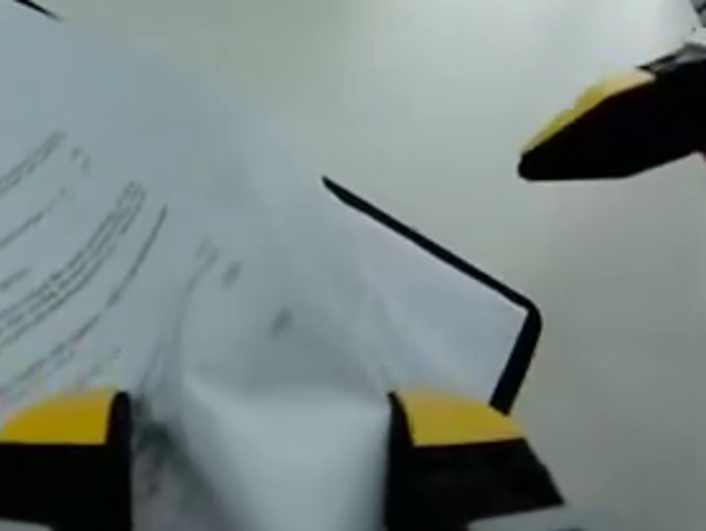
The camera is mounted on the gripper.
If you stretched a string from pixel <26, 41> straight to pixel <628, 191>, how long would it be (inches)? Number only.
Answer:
12.0
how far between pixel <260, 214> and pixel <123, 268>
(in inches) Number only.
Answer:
1.8
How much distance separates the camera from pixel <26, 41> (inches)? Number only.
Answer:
7.6
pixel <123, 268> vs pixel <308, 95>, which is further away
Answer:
pixel <308, 95>
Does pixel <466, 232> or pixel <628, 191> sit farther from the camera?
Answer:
pixel <628, 191>
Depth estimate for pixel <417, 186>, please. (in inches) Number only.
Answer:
8.4
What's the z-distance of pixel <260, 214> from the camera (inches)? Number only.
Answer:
6.6
